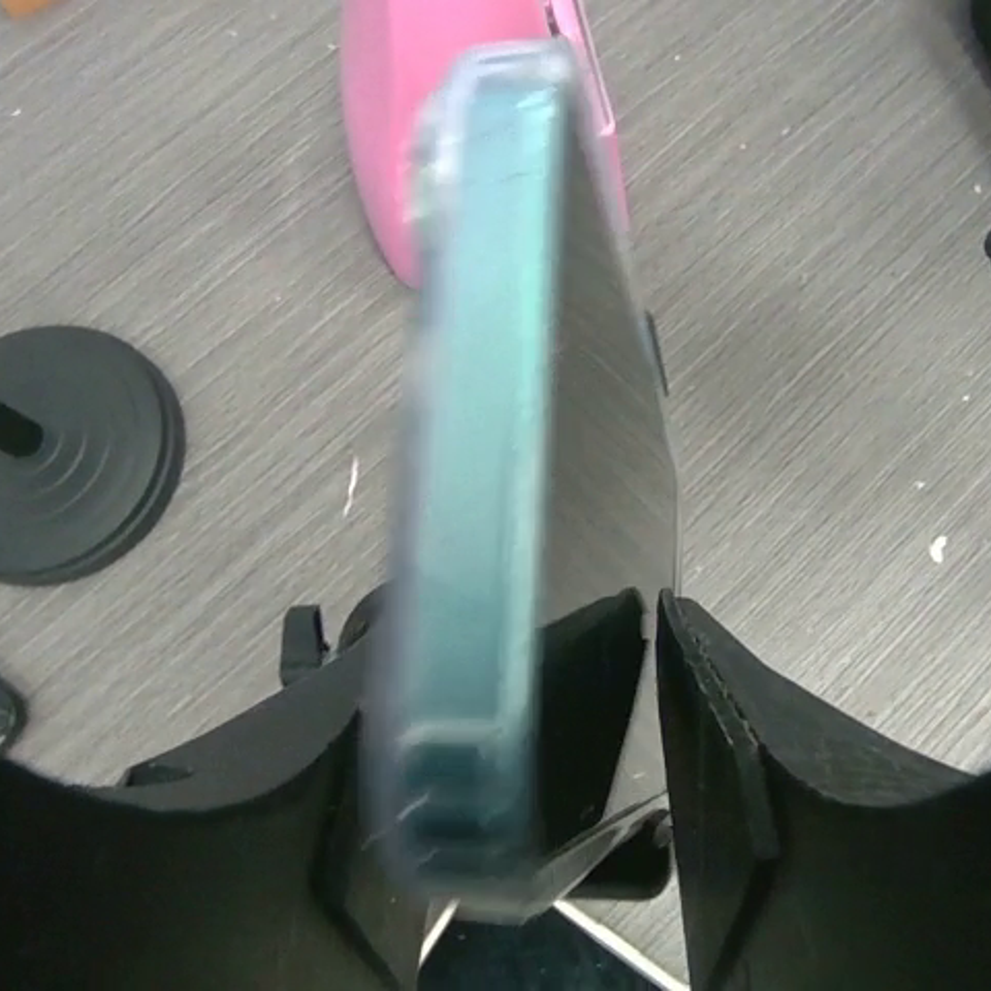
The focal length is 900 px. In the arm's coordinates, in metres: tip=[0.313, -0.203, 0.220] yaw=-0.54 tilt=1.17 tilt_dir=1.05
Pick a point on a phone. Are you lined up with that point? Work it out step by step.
Phone: at (510, 742)
Going straight down, the gripper lands at: (548, 607)
Offset right in the picture ≈ 0.001 m
Offset up in the picture ≈ -0.024 m
Picture right, in the arm's axes = (cos(yaw), sin(yaw)) = (cos(-0.54), sin(-0.54)) = (0.858, -0.514)
Picture up, in the arm's axes = (-sin(yaw), cos(yaw)) = (0.514, 0.858)
Move = offset right × picture right + offset up × picture up = 0.001 × (0.858, -0.514) + (-0.024) × (0.514, 0.858) = (-0.011, -0.021) m
Target = tip + move = (0.313, -0.203) + (-0.011, -0.021) = (0.302, -0.224) m
Distance to move = √((-0.011)² + (-0.021)²) = 0.024 m
Lined up (within 0.02 m)? 0.024 ≥ 0.02, so no
